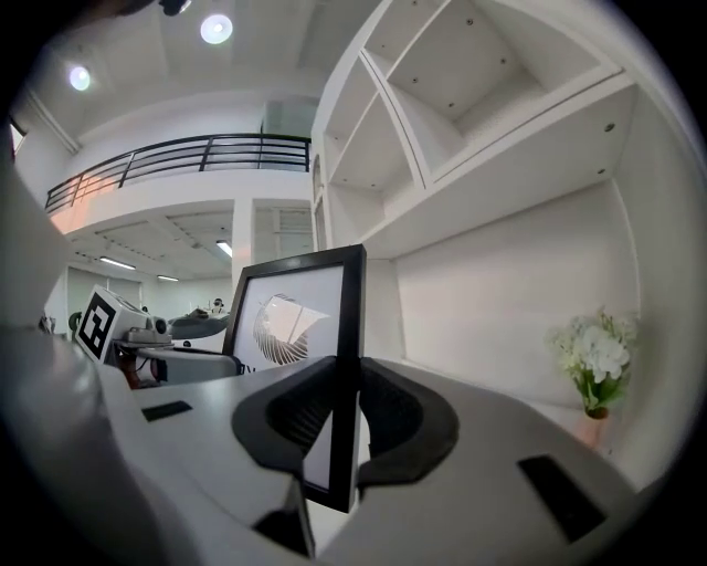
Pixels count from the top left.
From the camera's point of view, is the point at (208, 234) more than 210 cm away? Yep
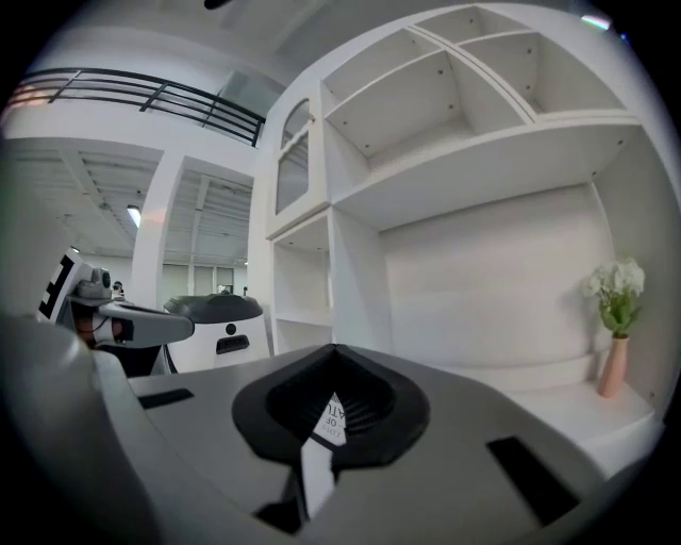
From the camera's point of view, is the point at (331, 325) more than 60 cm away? Nope
